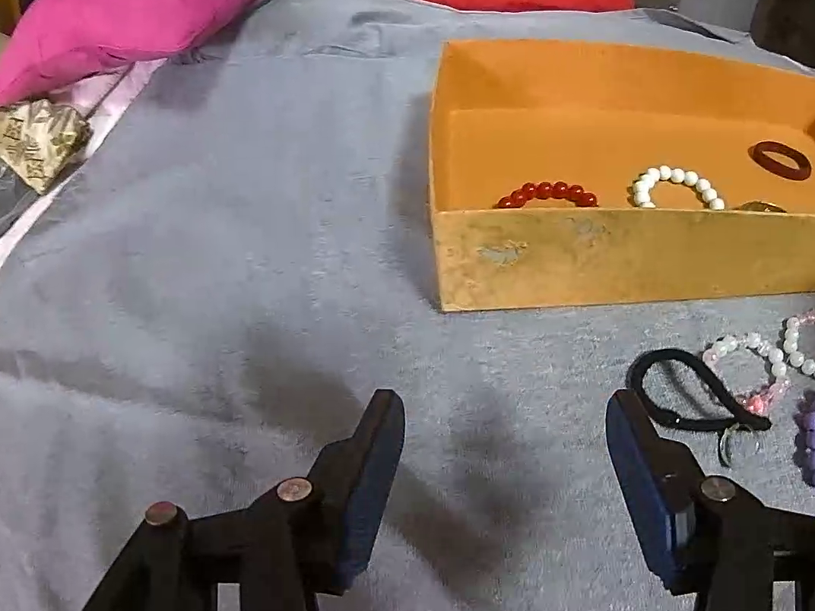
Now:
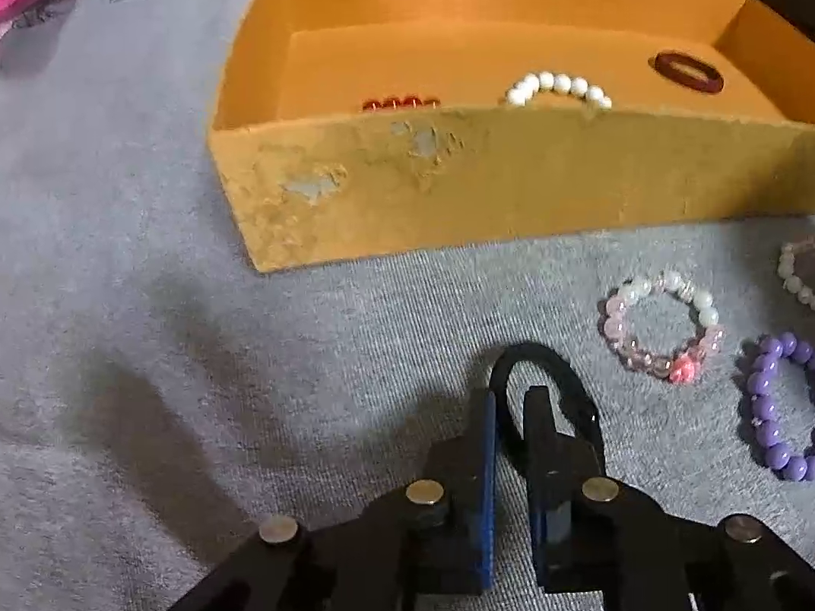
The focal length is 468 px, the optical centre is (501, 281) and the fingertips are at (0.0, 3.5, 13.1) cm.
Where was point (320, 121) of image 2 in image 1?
[516, 212]
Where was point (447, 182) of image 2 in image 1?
[596, 258]
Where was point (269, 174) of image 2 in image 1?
[471, 243]
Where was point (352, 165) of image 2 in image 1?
[531, 242]
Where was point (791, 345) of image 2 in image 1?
out of view
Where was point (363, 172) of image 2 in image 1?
[538, 248]
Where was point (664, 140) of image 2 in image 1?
[754, 234]
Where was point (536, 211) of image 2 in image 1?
[656, 282]
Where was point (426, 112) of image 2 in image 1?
[587, 210]
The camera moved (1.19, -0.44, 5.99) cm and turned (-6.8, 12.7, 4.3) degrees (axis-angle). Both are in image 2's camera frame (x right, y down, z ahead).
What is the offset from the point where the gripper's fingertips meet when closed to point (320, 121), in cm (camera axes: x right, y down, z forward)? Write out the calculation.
Match in image 1: (516, 212)
Lens distortion: too large to triangulate
Estimated depth ≈ 11.1 cm
Right of the camera ≈ -4.7 cm
Down from the camera ≈ -4.2 cm
From the fingertips = (right, down, depth) - fingertips = (-4.7, -4.2, 11.1) - (0.0, 3.5, 13.1) = (-4.7, -7.7, -2.0) cm
Between the fingers? no
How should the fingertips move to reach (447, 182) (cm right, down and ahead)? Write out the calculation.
Match in image 1: (596, 258)
Lens distortion: too large to triangulate
Estimated depth ≈ 14.4 cm
Right of the camera = (x - centre x) × depth / focal length = (447 - 501) × 14.4 / 468 = -1.7 cm
Down from the camera = (y - centre y) × depth / focal length = (182 - 281) × 14.4 / 468 = -3.0 cm
From the fingertips = (right, down, depth) - fingertips = (-1.7, -3.0, 14.4) - (0.0, 3.5, 13.1) = (-1.7, -6.5, 1.3) cm
Between the fingers? no
